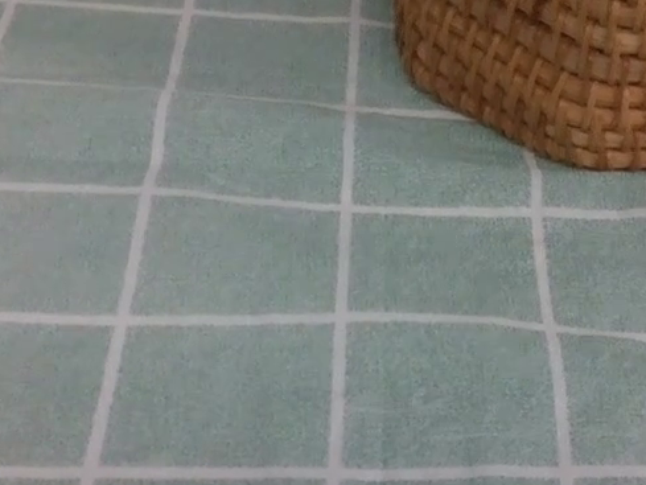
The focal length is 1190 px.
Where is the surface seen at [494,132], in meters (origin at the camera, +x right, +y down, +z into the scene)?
(0.045, -0.029, 0.314)

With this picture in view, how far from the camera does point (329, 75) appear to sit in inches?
12.95

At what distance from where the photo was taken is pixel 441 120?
317 mm

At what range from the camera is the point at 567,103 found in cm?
29.3

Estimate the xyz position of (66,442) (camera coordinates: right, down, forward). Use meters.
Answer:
(-0.051, 0.040, 0.244)

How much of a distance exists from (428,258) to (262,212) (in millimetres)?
42

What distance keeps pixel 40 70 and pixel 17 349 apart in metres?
0.10

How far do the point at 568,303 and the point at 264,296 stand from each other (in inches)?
2.75

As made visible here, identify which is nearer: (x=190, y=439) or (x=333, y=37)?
(x=190, y=439)

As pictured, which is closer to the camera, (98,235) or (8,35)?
(98,235)

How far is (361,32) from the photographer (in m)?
0.34

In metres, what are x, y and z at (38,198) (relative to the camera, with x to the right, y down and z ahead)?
(-0.067, -0.010, 0.292)

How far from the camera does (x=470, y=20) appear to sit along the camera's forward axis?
0.30 metres

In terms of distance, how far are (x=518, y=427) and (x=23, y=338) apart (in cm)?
10.7

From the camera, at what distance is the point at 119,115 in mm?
315

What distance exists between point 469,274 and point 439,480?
0.191 ft

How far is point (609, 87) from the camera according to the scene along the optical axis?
0.939 feet

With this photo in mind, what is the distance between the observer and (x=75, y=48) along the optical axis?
334mm

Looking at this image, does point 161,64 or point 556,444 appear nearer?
point 556,444

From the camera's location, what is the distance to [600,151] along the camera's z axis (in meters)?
0.30
